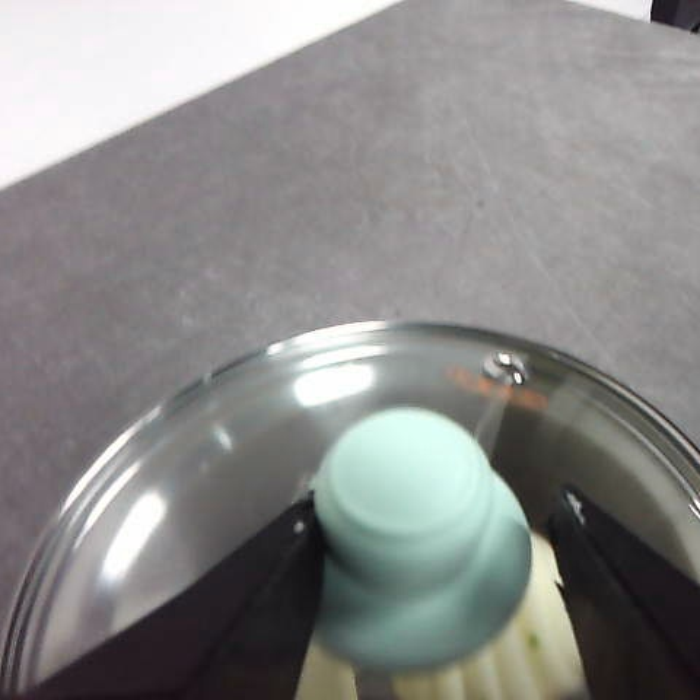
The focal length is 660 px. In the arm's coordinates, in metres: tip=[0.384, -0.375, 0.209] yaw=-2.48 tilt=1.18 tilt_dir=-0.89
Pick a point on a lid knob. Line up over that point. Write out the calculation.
Lid knob: pixel (420, 533)
Spot straight below the gripper: (448, 509)
Gap right in the image ~ -0.004 m
Gap up in the image ~ -0.011 m
Image right, in the arm's axes = (cos(yaw), sin(yaw)) = (cos(-2.48), sin(-2.48)) = (-0.789, -0.614)
Image up, in the arm's axes = (-sin(yaw), cos(yaw)) = (0.614, -0.789)
Move = gap right * image right + gap up * image up = -0.004 * (-0.789, -0.614) + (-0.011) * (0.614, -0.789) = (-0.004, 0.011) m
New position = tip + move = (0.384, -0.375) + (-0.004, 0.011) = (0.380, -0.364) m
Distance to move = sqrt((-0.004)**2 + 0.011**2) = 0.012 m
Lined up before the move (within 0.02 m)? 0.012 < 0.02, so yes
